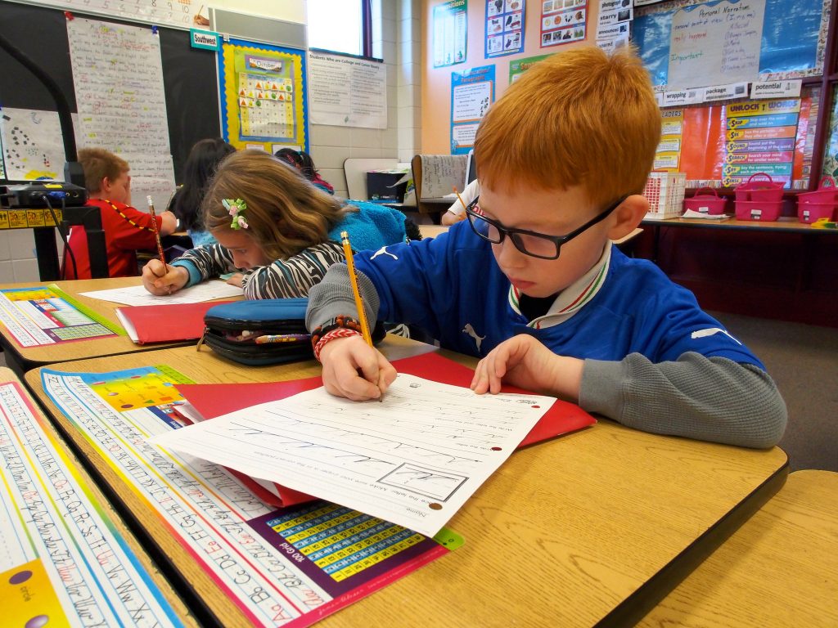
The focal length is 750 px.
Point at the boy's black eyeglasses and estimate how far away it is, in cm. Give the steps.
Position in the image: (529, 238)
Opposite edges: (473, 230), (603, 219)
Span in the image = sqrt((603 - 473)**2 + (230 - 219)**2) = 130 px
Physical span ~ 11.4 cm
Depth = focal length * physical span / span in the image = 750 * 11.4 / 130 = 65.8 cm
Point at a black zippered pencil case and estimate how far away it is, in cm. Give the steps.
Position in the image: (263, 330)
Opposite edges: (204, 330), (385, 333)
Span in the image = sqrt((385 - 204)**2 + (333 - 330)**2) = 181 px
Physical span ~ 17.9 cm
Depth = focal length * physical span / span in the image = 750 * 17.9 / 181 = 74.2 cm
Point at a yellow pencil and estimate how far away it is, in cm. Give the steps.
Position in the image: (355, 287)
Opposite edges: (343, 231), (371, 346)
Span in the image = sqrt((371 - 343)**2 + (346 - 231)**2) = 118 px
Physical span ~ 10.7 cm
Depth = focal length * physical span / span in the image = 750 * 10.7 / 118 = 68.0 cm
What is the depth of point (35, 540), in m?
0.438
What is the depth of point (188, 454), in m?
0.509
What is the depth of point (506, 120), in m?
0.654
